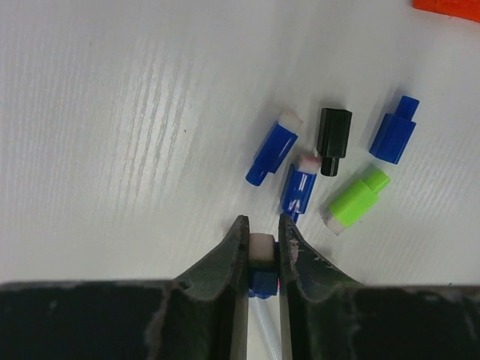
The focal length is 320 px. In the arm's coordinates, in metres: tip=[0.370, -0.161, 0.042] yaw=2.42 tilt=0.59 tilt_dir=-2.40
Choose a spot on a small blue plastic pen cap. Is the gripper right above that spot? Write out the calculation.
Small blue plastic pen cap: at (262, 259)
Where the gripper would land: (261, 198)
Gap right in the picture ≈ -0.003 m
Gap up in the picture ≈ -0.001 m
Picture right, in the arm's axes = (cos(yaw), sin(yaw)) = (cos(2.42), sin(2.42)) = (-0.751, 0.661)
Picture up, in the arm's axes = (-sin(yaw), cos(yaw)) = (-0.661, -0.751)
Move = gap right × picture right + gap up × picture up = -0.003 × (-0.751, 0.661) + (-0.001) × (-0.661, -0.751) = (0.003, -0.001) m
Target = tip + move = (0.370, -0.161) + (0.003, -0.001) = (0.373, -0.162) m
Length of the move = √(0.003² + (-0.001)²) = 0.003 m
Lined up (within 0.02 m)? 0.003 < 0.02, so yes
